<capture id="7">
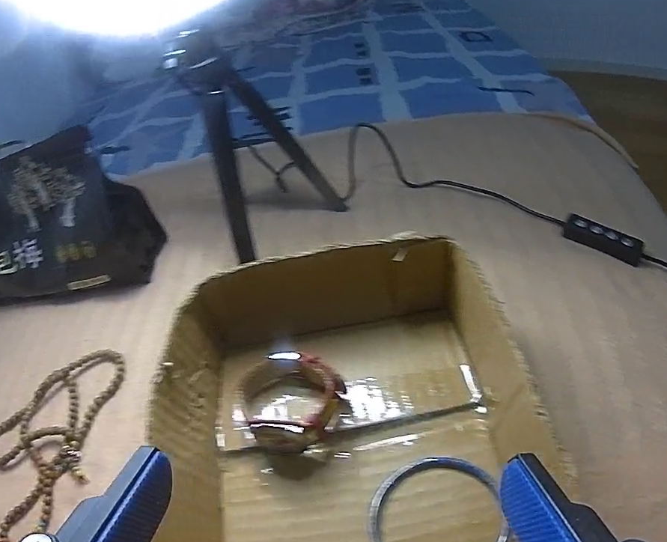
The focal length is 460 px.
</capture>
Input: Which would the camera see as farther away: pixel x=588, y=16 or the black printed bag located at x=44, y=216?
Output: Pixel x=588, y=16 is further away.
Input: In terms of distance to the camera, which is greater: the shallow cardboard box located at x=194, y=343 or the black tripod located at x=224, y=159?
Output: The black tripod sits farther back.
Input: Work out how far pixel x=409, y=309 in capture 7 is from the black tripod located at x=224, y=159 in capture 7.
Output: Best guess: 174 millimetres.
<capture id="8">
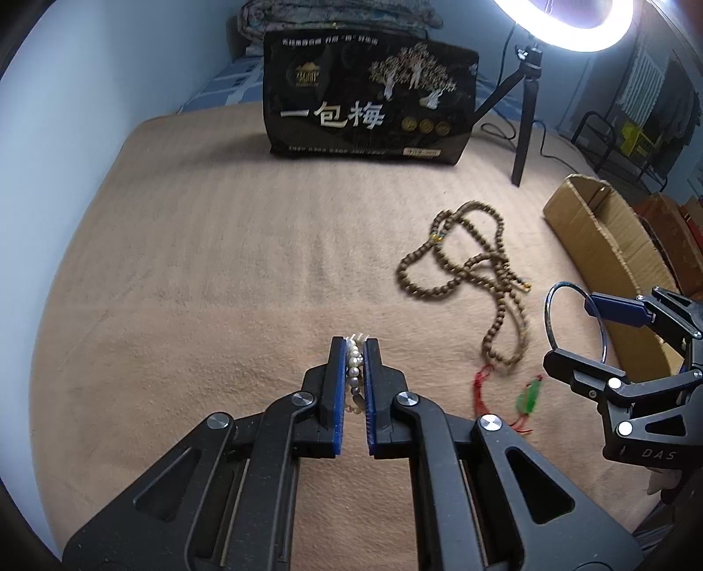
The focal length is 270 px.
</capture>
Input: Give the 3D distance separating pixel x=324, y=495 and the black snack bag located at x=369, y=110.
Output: Around 342 millimetres.
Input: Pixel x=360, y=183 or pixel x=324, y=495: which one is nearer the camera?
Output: Pixel x=324, y=495 is the nearer one.
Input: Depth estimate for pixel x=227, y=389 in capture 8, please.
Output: Depth: 153 millimetres.
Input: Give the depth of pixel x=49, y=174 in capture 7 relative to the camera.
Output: Around 337 millimetres.
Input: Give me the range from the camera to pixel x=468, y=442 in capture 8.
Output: Looks like 60 millimetres.
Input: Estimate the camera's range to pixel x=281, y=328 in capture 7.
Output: 303 millimetres from the camera.
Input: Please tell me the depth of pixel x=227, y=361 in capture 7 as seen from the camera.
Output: I'd estimate 298 millimetres.
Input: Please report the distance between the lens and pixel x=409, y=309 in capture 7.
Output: 301 millimetres from the camera.
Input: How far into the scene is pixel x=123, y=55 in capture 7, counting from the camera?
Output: Estimated at 982 millimetres.
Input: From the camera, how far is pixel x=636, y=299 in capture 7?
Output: 286 millimetres from the camera.
